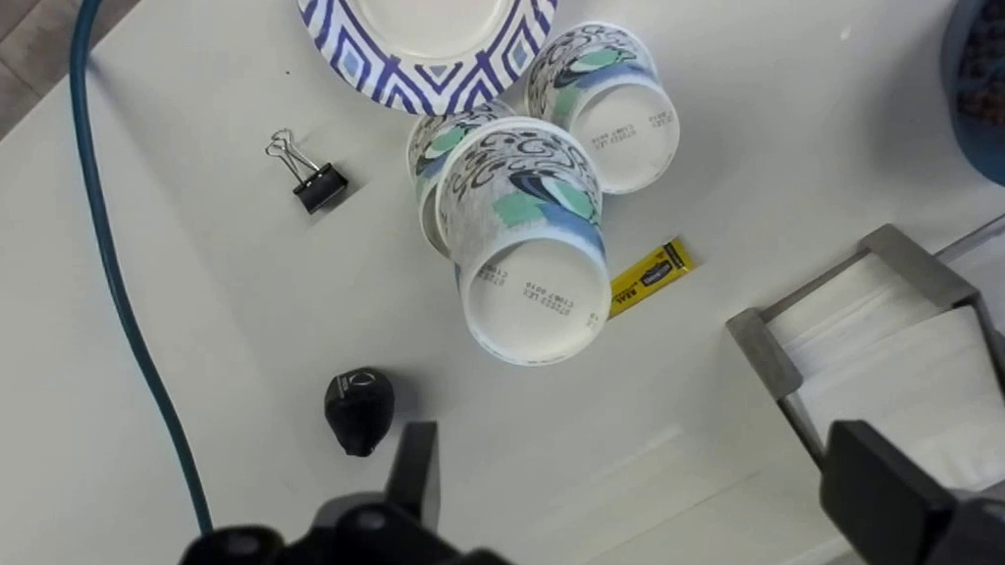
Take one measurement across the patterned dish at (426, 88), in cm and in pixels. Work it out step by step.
Actual span ~ 12.4 cm
Edge pixels: (325, 58), (533, 58)
Span in the image = 533 - 325 = 208 px
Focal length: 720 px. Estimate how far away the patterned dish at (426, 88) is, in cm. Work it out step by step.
Distance from the camera = focal length * actual span / span in the image = 720 * 12.4 / 208 = 42.9 cm
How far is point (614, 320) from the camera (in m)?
0.576
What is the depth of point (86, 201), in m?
0.503
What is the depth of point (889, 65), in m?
0.482
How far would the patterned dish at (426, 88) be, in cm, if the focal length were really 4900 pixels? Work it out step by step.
Distance from the camera = focal length * actual span / span in the image = 4900 * 12.4 / 208 = 292.1 cm
